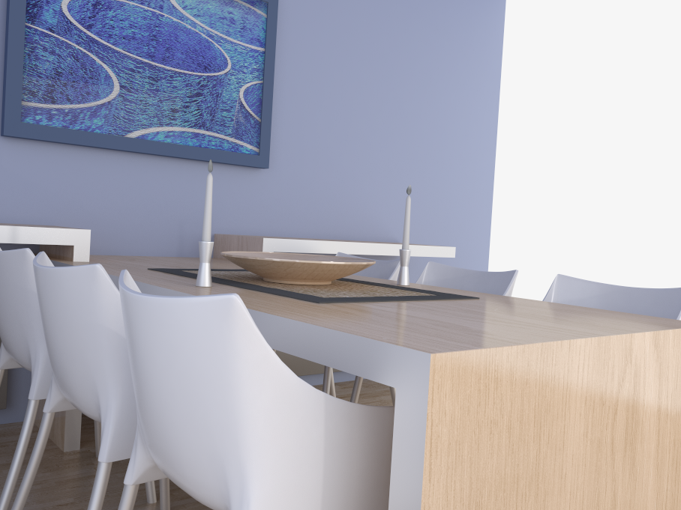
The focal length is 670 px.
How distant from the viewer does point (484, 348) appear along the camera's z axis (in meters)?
1.06

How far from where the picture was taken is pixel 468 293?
2.12 m

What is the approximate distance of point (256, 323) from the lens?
1.36 m

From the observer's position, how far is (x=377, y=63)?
3957mm

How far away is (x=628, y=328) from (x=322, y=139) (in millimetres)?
2540

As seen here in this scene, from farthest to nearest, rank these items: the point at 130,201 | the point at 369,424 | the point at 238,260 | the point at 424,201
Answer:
the point at 424,201 > the point at 130,201 > the point at 238,260 > the point at 369,424

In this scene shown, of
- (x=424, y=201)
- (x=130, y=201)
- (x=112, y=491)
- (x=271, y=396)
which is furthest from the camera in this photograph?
(x=424, y=201)

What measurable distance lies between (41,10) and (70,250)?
3.37 feet

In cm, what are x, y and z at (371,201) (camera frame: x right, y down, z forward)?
(19, -33, 400)

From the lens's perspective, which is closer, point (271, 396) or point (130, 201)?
point (271, 396)

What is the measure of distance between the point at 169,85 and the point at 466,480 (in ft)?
8.30

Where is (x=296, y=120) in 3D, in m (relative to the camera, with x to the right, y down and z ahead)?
(-0.24, -0.73, 3.62)

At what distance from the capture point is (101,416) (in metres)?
1.46

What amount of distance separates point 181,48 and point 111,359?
6.75 feet

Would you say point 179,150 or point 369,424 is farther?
point 179,150

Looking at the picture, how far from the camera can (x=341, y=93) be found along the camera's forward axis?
3801 mm

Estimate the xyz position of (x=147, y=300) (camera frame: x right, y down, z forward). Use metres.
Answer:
(-0.31, 0.07, 1.06)

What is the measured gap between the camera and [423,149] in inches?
167

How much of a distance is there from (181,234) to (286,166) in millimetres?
707

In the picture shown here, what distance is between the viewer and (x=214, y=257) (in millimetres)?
3350

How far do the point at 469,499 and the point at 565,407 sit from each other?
0.92 ft

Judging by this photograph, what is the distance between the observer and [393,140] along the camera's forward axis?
4075mm

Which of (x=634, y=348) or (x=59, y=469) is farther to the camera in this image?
(x=59, y=469)
